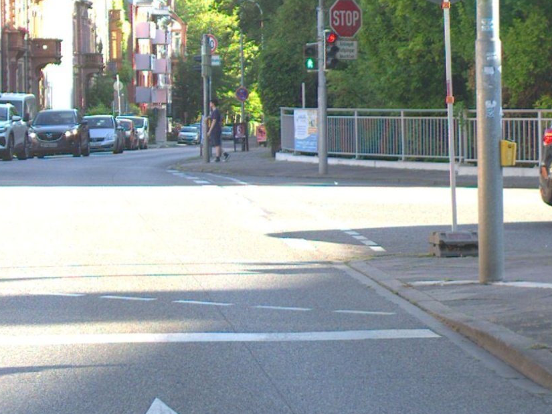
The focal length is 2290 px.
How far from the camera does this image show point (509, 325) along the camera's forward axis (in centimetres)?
1505

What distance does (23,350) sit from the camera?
14.2 metres

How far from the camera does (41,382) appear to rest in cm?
1259

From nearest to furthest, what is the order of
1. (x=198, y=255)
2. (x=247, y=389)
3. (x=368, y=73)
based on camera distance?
(x=247, y=389) → (x=198, y=255) → (x=368, y=73)

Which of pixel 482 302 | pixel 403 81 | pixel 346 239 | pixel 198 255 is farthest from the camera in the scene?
pixel 403 81

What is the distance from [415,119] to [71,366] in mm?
40463

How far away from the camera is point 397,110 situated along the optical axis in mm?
55362

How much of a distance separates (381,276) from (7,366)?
710cm

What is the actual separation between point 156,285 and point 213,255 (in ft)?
11.5

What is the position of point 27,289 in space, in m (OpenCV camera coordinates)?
(-2.02, 0.66, 18.60)

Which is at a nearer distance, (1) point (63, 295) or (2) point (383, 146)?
(1) point (63, 295)

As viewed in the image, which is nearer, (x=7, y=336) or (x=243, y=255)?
(x=7, y=336)

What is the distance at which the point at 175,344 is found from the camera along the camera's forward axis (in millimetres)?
14425

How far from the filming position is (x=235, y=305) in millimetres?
17221

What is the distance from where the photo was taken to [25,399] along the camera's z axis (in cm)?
1187

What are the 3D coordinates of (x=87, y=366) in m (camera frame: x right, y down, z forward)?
(-1.10, 0.92, 13.33)

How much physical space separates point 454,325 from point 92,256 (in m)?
6.97

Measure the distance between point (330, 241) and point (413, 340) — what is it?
9619 millimetres

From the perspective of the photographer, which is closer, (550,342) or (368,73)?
(550,342)

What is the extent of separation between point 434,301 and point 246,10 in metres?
59.3

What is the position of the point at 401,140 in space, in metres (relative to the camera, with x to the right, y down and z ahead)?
(3.00, -1.57, 54.62)

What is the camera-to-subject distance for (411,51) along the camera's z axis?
51.0 m

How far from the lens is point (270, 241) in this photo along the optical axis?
24.3 metres
